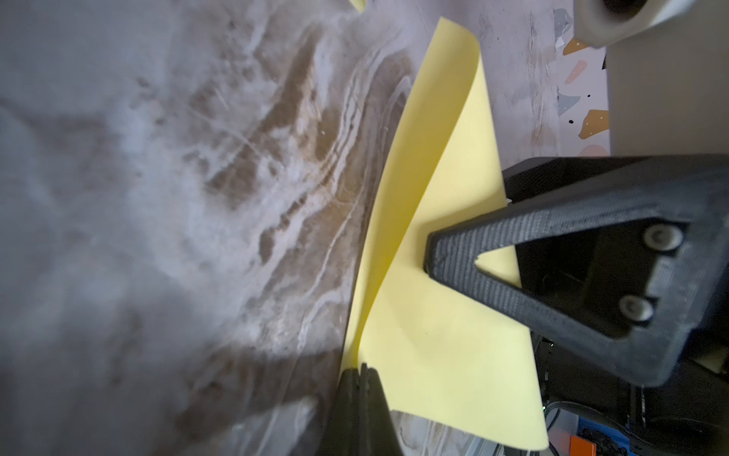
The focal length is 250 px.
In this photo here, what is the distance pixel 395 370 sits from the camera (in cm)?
10.1

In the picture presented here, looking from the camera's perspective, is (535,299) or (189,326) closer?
(189,326)

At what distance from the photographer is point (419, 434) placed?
132 millimetres

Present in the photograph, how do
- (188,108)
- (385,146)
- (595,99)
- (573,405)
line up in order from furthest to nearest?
(595,99) > (573,405) > (385,146) > (188,108)

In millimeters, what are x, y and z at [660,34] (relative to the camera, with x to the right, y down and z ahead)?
(99, -62, 84)

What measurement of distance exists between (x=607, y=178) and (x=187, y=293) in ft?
0.391

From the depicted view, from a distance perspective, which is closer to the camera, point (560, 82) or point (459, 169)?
point (459, 169)

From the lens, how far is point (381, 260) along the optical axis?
0.324 ft

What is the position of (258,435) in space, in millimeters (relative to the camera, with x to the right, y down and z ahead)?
(-29, 54, 74)

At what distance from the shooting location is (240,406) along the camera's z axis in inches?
2.77

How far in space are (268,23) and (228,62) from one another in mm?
19

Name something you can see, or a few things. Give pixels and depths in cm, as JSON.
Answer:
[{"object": "sheet", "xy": [442, 355], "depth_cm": 10.3}]

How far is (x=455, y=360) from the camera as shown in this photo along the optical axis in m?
0.104

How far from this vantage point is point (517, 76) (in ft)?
0.796

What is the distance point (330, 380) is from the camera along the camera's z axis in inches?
3.61

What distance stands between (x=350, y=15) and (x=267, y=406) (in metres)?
0.128

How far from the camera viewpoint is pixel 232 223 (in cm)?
6.8

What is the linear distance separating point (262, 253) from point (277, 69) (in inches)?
2.03
